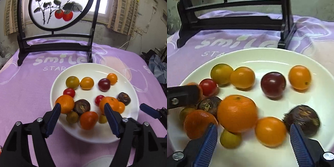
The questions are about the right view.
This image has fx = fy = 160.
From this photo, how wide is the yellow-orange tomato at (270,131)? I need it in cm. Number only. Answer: 3.6
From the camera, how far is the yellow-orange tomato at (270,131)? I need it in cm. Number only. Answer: 16.1
